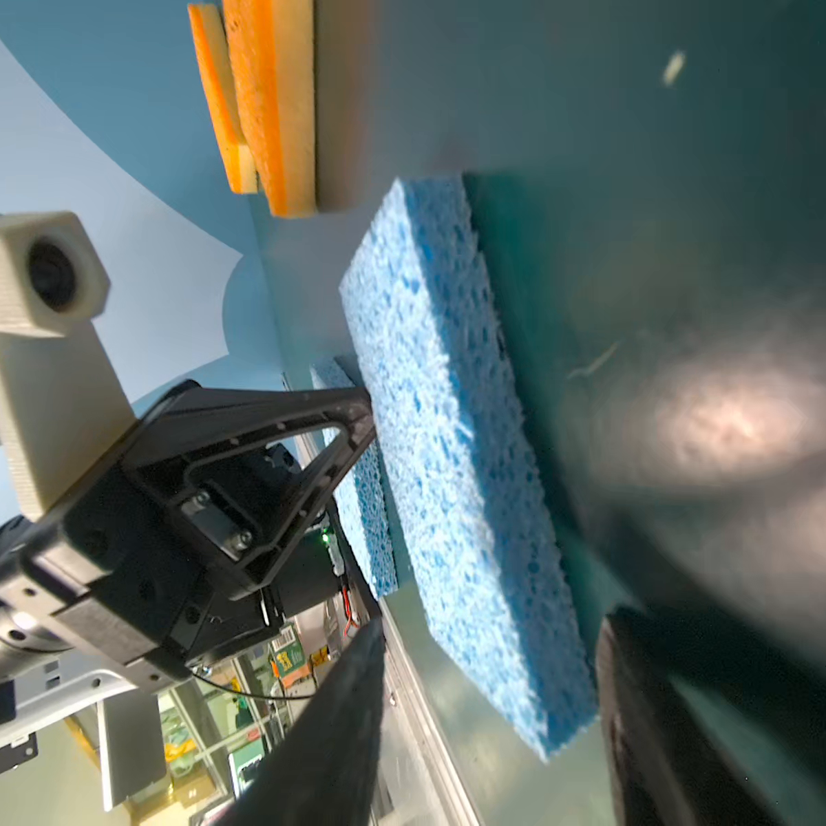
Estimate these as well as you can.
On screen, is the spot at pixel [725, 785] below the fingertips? yes
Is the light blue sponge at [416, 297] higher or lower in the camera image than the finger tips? higher
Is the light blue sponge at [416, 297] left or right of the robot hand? left
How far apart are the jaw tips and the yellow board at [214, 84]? approximately 43.1 centimetres
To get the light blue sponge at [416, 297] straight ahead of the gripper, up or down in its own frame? up
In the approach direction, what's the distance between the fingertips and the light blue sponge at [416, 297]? approximately 3.7 centimetres
